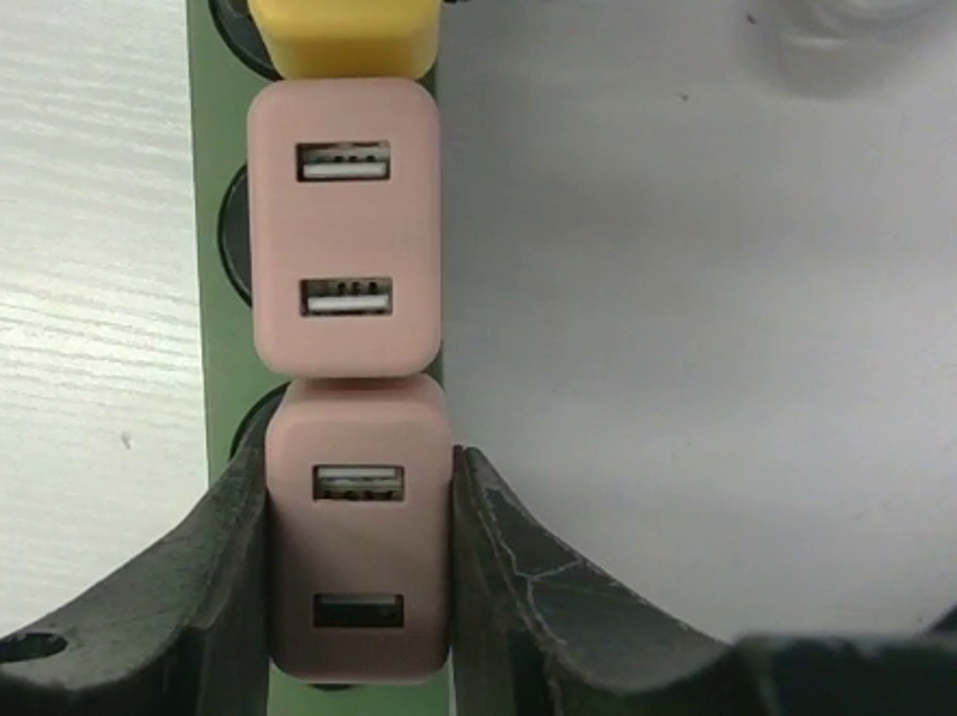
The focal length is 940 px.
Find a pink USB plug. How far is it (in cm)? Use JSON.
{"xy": [339, 133], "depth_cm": 12.3}
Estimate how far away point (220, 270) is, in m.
0.175
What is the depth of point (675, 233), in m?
0.201
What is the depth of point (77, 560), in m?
0.218
